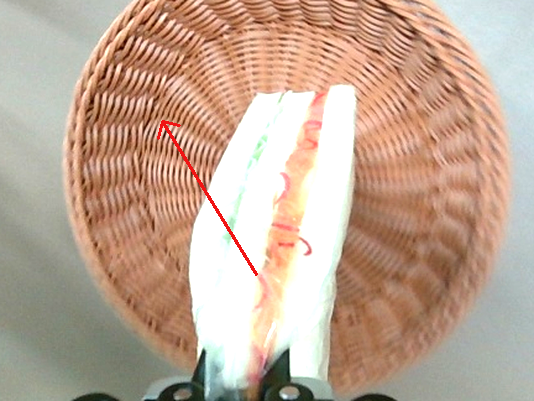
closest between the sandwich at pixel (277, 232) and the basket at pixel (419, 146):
the sandwich
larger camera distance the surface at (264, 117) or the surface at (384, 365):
the surface at (384, 365)
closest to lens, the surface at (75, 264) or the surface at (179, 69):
the surface at (179, 69)
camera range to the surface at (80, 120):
0.331 m
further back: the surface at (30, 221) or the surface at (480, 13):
the surface at (30, 221)
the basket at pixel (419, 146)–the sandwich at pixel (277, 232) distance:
0.185 m
